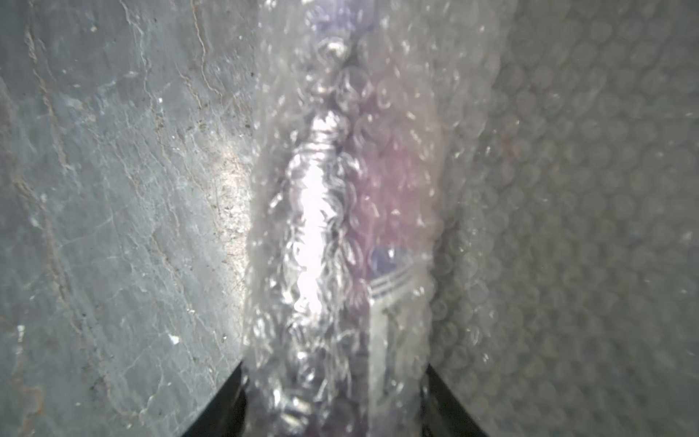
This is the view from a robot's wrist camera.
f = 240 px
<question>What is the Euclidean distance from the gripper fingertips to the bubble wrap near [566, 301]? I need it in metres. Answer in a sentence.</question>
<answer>Distance from the claw tips to the bubble wrap near [566, 301] is estimated at 0.100m.</answer>
